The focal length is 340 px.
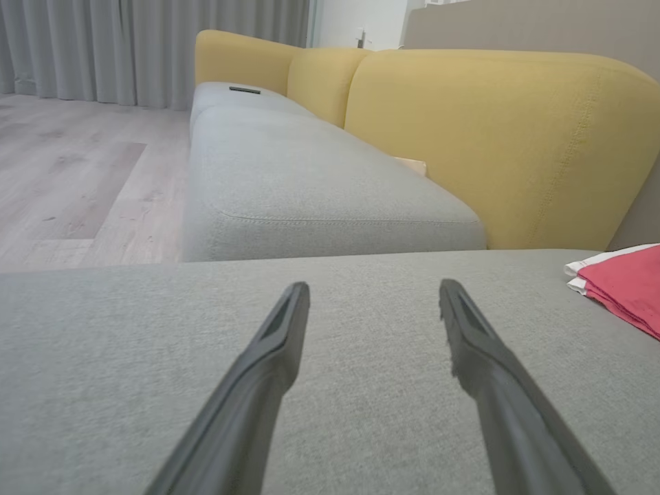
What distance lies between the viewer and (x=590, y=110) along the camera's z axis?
54.4 centimetres

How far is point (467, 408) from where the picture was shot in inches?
6.95

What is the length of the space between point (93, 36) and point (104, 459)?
12.134ft

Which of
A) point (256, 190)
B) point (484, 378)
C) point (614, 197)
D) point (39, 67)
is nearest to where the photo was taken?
point (484, 378)

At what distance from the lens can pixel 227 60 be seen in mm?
2481

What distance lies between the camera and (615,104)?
53.7 centimetres

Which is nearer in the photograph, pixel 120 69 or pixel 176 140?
pixel 176 140

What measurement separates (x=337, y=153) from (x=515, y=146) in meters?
0.40

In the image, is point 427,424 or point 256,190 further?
point 256,190

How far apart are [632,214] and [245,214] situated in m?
0.85

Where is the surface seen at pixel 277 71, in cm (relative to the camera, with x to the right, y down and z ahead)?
(-37.2, -127.0, 252.9)

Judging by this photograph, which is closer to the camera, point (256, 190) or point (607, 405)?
point (607, 405)

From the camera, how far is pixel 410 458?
149 millimetres

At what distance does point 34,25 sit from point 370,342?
3.81m

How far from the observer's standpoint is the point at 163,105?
10.651 feet

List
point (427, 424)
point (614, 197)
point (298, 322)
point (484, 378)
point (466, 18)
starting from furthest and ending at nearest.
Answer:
point (466, 18)
point (614, 197)
point (427, 424)
point (298, 322)
point (484, 378)

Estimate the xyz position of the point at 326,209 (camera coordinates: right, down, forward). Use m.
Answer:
(-0.004, -0.062, 0.558)

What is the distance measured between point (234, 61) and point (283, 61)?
13.44 inches

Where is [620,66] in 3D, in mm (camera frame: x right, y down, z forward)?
(526, -334, 546)

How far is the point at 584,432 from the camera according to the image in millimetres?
167

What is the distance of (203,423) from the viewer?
0.211 ft

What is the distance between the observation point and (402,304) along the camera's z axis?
0.27 metres

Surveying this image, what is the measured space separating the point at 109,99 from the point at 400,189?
334.4 cm
